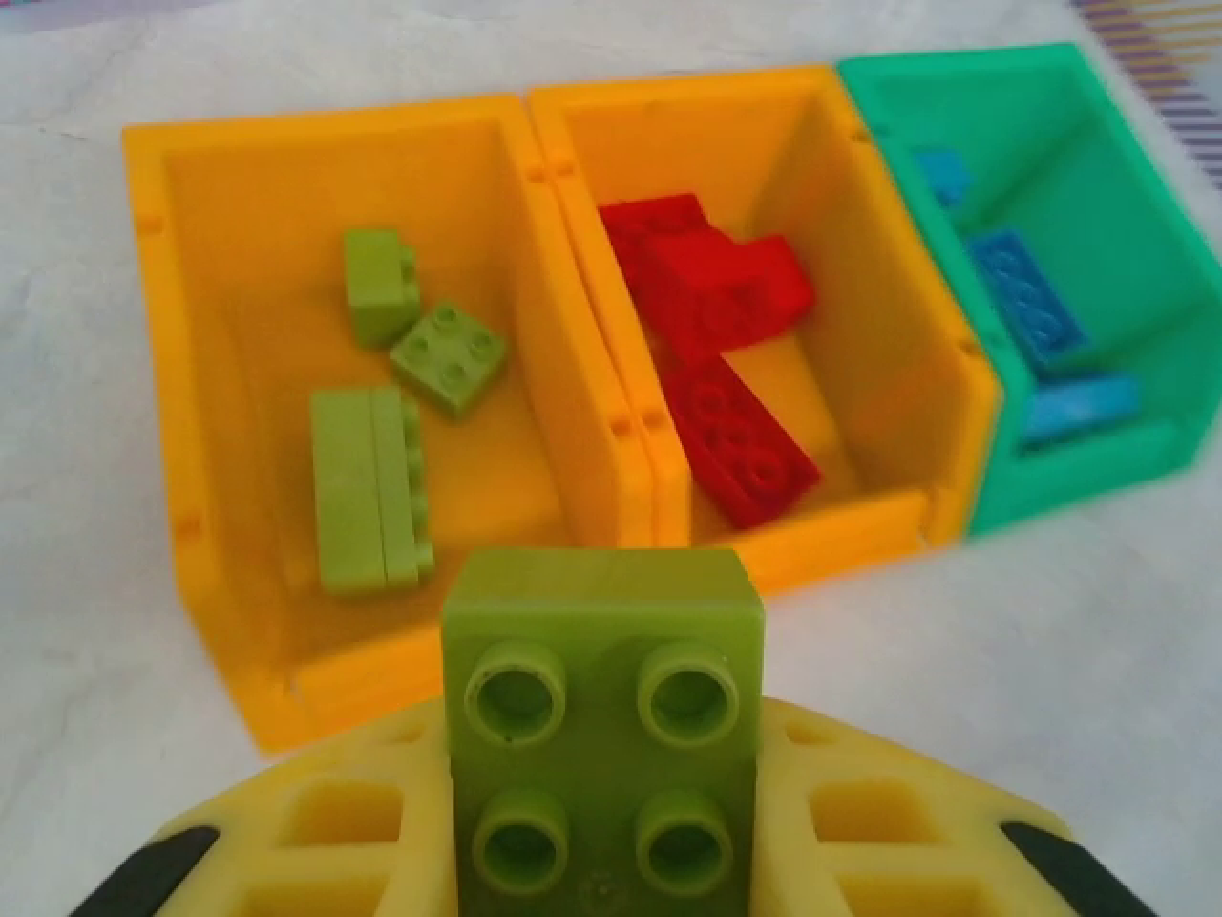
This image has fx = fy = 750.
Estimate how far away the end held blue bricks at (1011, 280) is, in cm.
33.5
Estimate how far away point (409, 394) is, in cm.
28.0
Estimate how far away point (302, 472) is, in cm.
26.2
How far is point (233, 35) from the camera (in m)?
0.328
